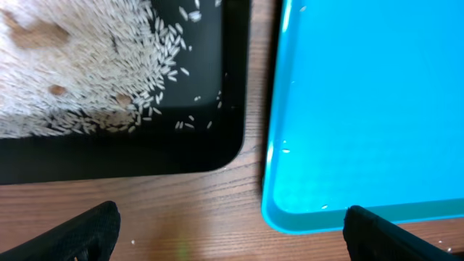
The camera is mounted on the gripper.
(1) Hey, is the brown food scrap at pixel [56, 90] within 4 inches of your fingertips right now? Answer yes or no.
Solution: No
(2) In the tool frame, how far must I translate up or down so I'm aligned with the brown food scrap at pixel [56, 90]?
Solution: Up 1.2 inches
